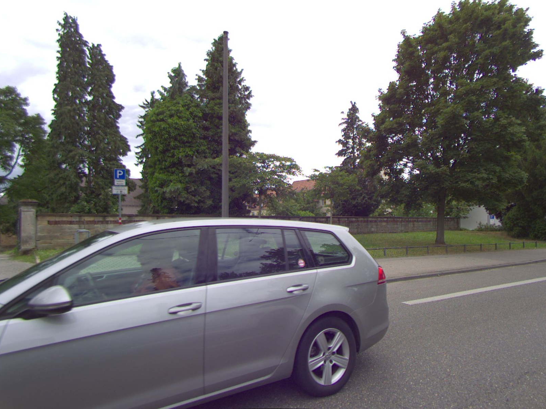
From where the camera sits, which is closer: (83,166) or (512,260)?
(512,260)

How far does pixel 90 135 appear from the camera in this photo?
34933 mm

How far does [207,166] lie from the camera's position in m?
17.5

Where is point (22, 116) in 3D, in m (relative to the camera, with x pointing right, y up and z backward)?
(-25.22, 8.51, -34.20)

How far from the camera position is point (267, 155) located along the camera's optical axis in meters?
16.3

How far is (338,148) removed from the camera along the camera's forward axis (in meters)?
26.4

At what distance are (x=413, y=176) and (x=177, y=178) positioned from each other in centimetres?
1155

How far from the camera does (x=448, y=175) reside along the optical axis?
15.0m

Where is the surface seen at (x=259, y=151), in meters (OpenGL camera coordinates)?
(-0.66, 2.47, -16.40)

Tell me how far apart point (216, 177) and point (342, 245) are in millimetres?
16047

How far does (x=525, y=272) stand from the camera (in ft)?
31.2

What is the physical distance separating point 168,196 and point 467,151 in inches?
596

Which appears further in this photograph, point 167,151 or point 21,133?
point 21,133

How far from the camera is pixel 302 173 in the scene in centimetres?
1666

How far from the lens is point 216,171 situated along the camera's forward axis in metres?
18.2

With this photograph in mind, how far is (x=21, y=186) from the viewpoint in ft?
113

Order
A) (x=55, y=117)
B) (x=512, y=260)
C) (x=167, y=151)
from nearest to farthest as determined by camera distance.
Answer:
(x=512, y=260), (x=167, y=151), (x=55, y=117)

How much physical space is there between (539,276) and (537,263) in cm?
336

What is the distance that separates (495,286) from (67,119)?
32360 millimetres

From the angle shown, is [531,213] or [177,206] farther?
[531,213]

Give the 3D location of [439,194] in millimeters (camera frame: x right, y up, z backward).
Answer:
(8841, 531, -17719)

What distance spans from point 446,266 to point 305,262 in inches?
316

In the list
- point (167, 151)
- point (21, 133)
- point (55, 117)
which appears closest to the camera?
point (167, 151)
